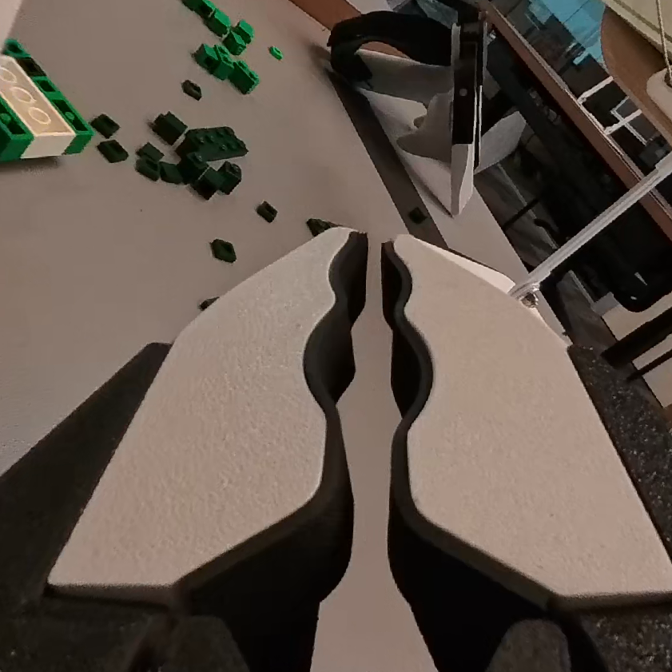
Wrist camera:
Where along the depth axis is the point at [121, 284], counting from the camera (inches)? Write numbers in words.
=> eight inches
Find the distance between the point at [495, 16] and the point at [196, 406]. Use inches. Write numbers in words.
=> eighty-seven inches
Which one is farther, camera-wise: the point at [196, 406] or the point at [172, 228]?
=> the point at [172, 228]
From the camera's point of view, which is nearer: the point at [320, 363] or the point at [590, 308]?
=> the point at [320, 363]
Check which of the point at [495, 16] and the point at [97, 475] is farther from the camera.
=> the point at [495, 16]
Not the pixel distance, the real one: how far is the point at [320, 363] from the point at [121, 284] (inches)? Write numbers in words.
=> five inches
